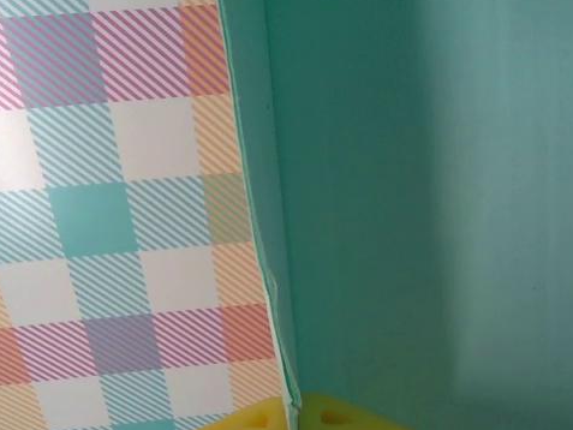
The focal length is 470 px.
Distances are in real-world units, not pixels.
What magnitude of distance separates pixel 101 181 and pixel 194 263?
14.3cm

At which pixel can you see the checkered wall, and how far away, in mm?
(72,195), 545 mm

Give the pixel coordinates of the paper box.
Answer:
[467, 195]

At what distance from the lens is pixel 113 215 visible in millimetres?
556

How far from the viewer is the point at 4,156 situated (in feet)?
1.73

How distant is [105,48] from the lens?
0.50 m

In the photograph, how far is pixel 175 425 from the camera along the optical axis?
667 millimetres

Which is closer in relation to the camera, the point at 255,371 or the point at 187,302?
the point at 187,302

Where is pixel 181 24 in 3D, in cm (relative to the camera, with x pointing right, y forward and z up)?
(-10.7, 49.4, 19.4)

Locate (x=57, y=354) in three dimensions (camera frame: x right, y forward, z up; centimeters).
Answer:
(-30.4, 61.5, -18.5)

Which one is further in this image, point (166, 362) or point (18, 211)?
point (166, 362)

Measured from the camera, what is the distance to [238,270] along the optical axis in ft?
1.93

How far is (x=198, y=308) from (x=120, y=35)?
32.8cm

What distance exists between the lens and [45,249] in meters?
0.56

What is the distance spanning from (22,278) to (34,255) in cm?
3.6

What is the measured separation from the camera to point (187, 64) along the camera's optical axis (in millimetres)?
506

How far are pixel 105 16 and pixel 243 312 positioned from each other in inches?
14.64

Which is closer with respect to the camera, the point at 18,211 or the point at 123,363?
the point at 18,211

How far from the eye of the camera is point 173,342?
0.62 m
